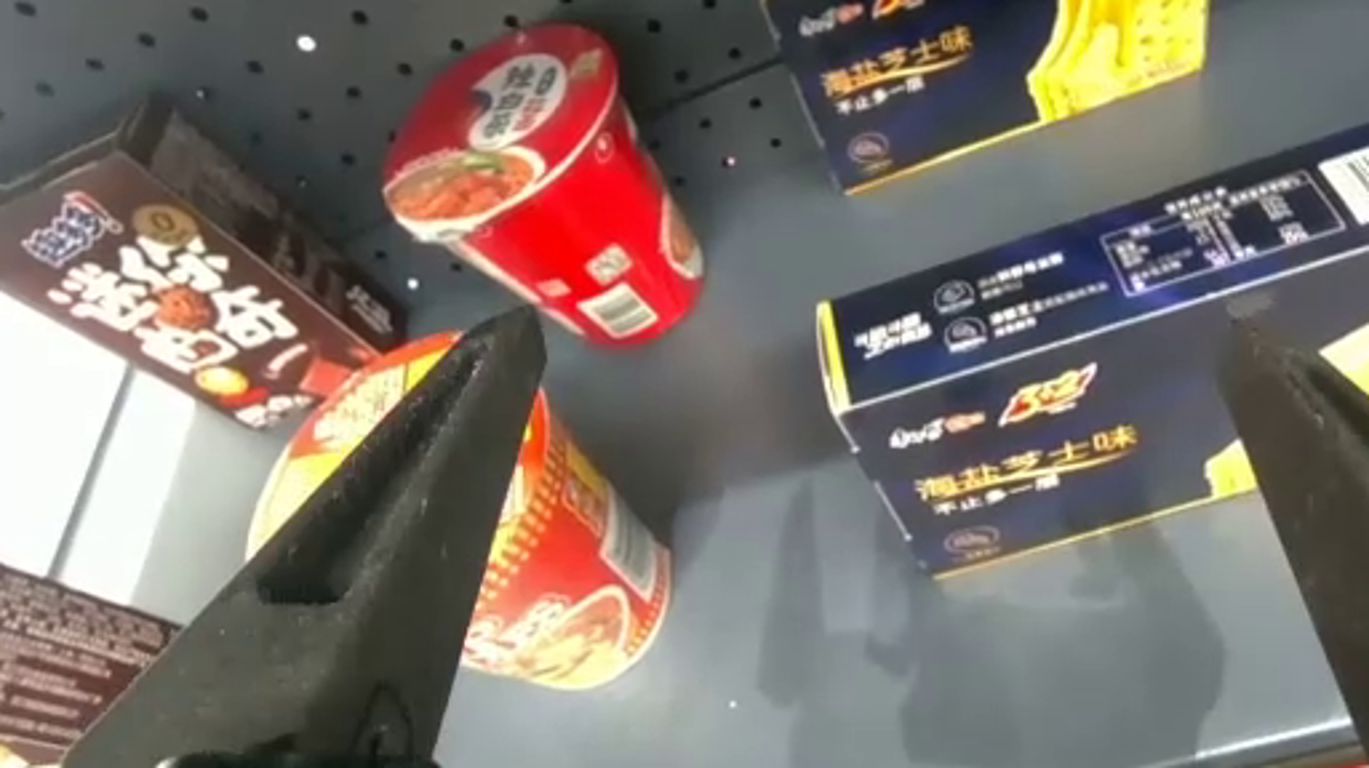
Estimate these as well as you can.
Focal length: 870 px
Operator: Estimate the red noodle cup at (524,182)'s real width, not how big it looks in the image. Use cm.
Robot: Approx. 8 centimetres
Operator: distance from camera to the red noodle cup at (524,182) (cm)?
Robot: Approx. 29 centimetres
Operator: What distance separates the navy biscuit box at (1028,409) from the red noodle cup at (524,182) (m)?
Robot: Approx. 0.19 metres
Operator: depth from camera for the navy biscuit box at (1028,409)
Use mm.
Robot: Approx. 212 millimetres
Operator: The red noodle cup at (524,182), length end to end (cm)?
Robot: Approx. 12 centimetres
